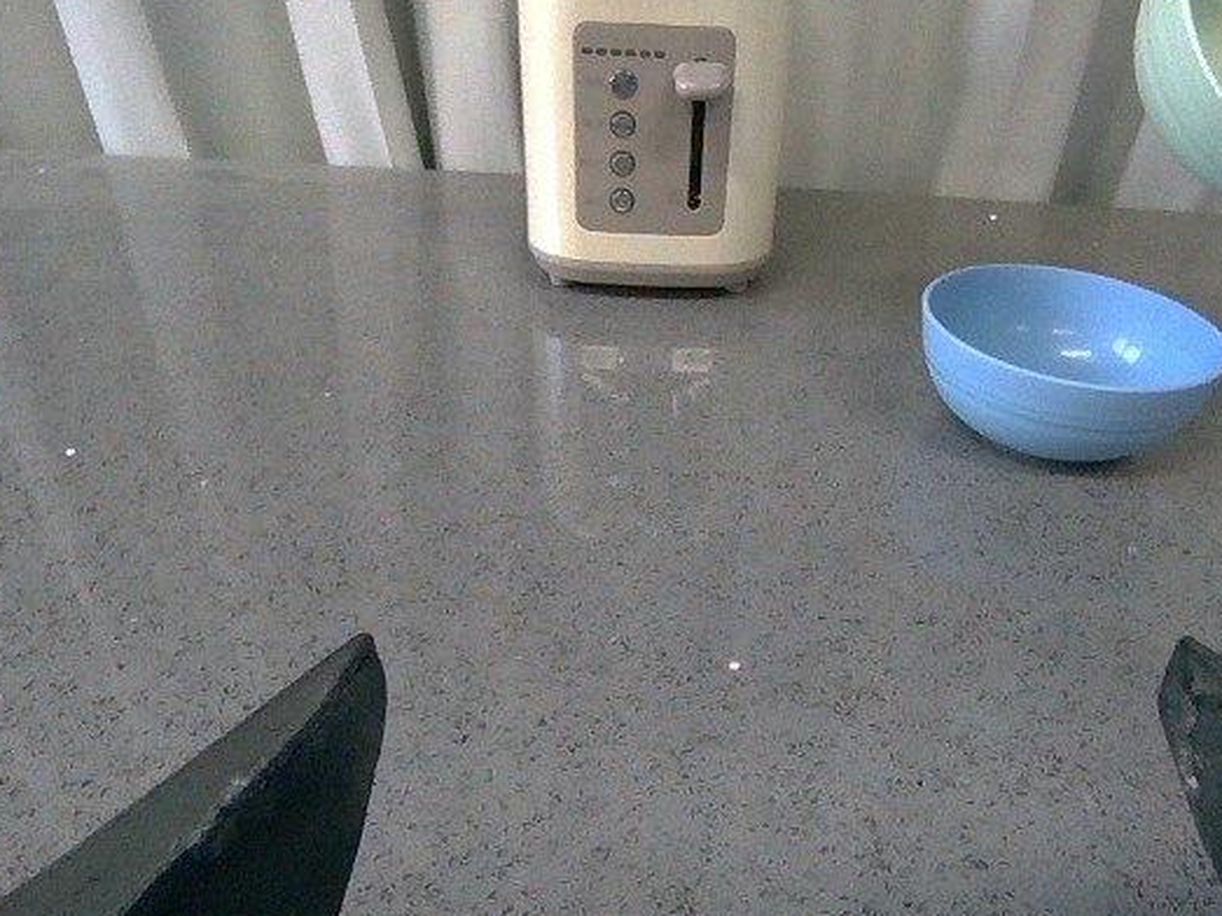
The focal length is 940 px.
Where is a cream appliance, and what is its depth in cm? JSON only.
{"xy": [655, 33], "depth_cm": 48.1}
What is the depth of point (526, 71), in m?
0.508
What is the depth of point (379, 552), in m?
0.354
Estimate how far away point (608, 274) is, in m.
0.557
